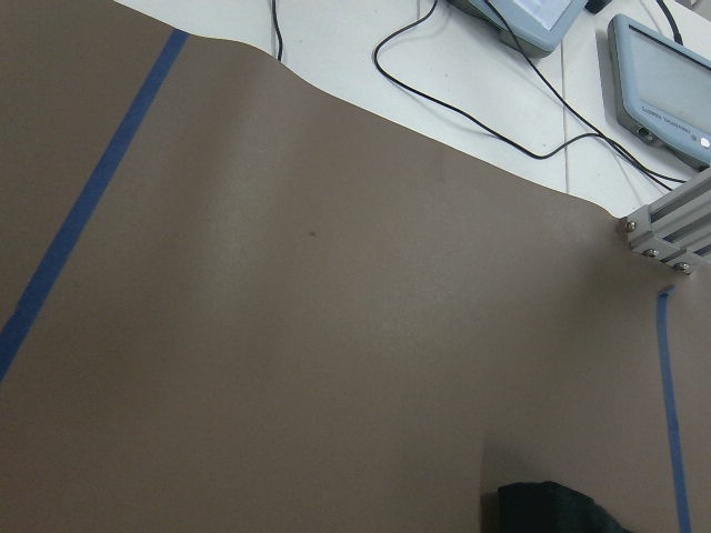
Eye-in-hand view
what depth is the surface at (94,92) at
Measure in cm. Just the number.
30.2

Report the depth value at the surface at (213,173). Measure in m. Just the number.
0.308

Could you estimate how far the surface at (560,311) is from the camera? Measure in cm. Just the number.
36.3

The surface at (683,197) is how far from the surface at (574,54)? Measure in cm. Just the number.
42.7

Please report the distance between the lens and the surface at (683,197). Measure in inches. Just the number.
14.9

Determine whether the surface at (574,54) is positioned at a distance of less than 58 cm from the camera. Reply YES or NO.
NO.

